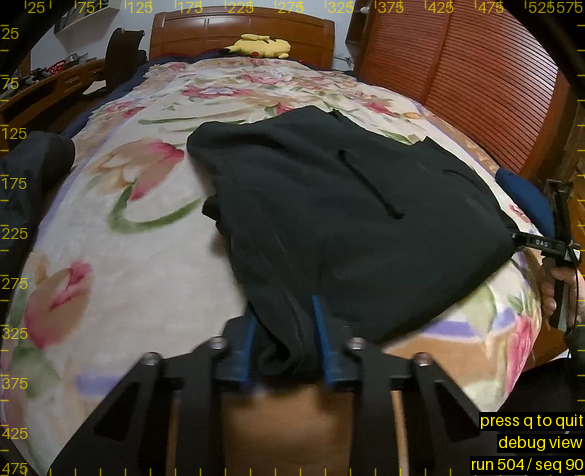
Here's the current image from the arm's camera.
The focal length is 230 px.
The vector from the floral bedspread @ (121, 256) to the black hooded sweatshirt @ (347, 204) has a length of 17.7 cm.
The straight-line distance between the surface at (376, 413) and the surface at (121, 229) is 21.1 cm.
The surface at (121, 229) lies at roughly 15.9 cm from the camera.
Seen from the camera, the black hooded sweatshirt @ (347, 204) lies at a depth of 16.1 cm.
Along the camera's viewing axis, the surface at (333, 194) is 16.4 cm out.
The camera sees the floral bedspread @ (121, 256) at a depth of 14.0 cm.
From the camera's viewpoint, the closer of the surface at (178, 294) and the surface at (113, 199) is the surface at (178, 294).
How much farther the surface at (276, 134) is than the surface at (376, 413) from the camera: 16.0 cm.
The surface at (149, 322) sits 10.9 cm from the camera.
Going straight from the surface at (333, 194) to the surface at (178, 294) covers 12.9 cm.
